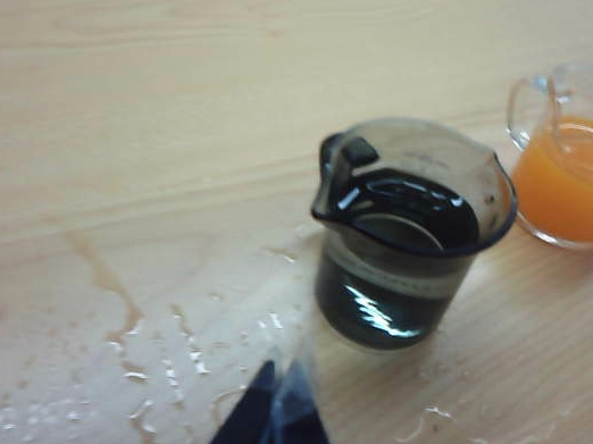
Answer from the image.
how far is the grey measuring cup at pixel (409, 232) in front of gripper along the direction its pointing
Answer in cm. -> 9.3 cm.
How far must the arm move sideways so the gripper is aligned with the grey measuring cup at pixel (409, 232) (cm)? -> Right by 3.8 cm.
